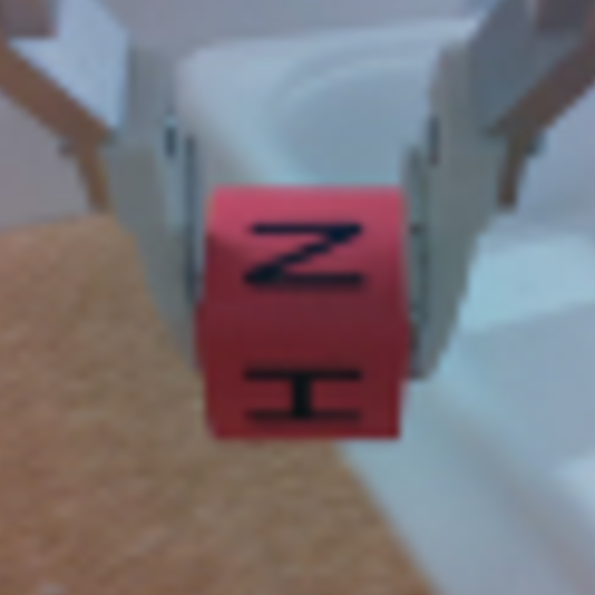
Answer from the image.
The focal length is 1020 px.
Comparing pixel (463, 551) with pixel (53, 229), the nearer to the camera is pixel (463, 551).
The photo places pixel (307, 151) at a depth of 0.41 m.
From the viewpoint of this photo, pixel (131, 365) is 0.42 m away.
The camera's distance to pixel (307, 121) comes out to 0.42 m.
